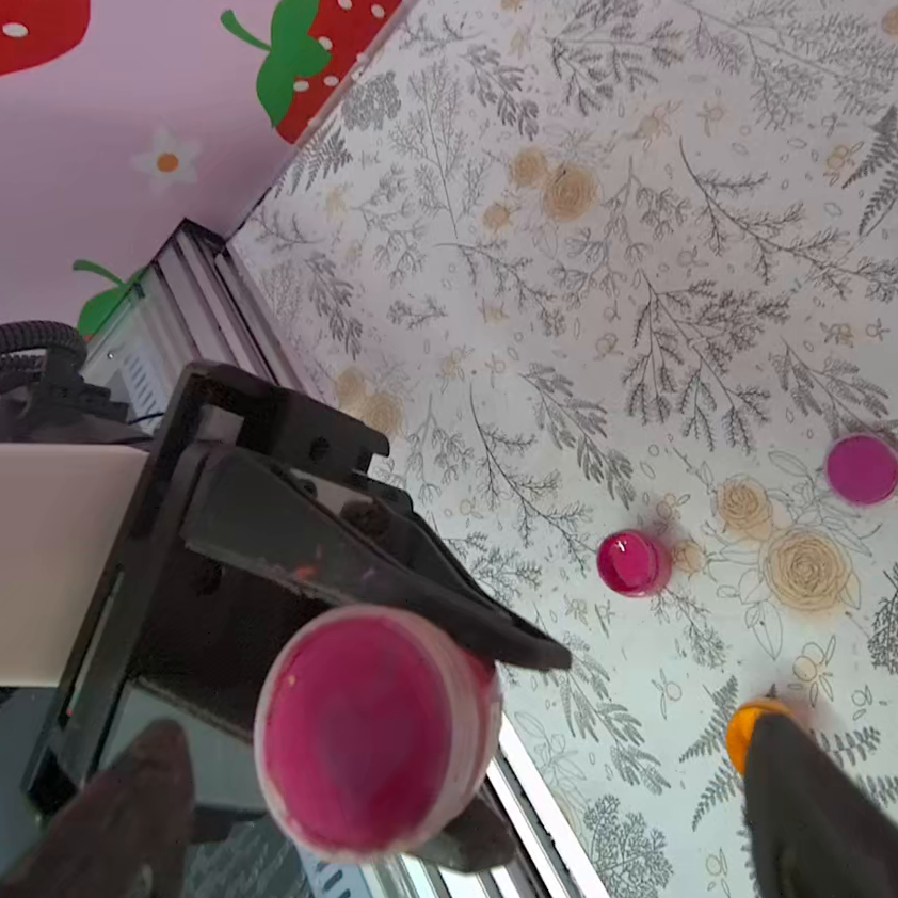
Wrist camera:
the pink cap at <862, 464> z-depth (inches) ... 14
